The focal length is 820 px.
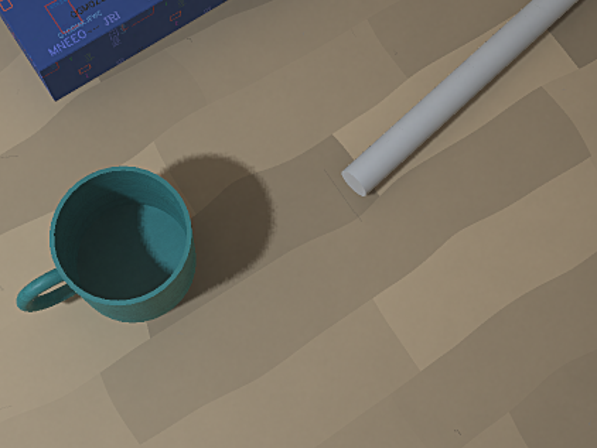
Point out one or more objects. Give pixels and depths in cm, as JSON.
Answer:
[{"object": "hammer", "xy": [514, 38], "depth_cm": 63.9}, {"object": "mug", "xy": [118, 248], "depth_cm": 59.5}]

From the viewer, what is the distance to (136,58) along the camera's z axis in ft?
2.084

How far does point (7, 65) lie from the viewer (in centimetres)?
62.4

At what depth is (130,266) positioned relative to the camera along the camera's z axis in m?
0.593

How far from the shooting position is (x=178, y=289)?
55.0 cm

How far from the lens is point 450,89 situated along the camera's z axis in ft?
2.047

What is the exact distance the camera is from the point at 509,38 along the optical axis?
63.8 cm

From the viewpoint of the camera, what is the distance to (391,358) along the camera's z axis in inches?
23.56

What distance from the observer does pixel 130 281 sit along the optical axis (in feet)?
1.935
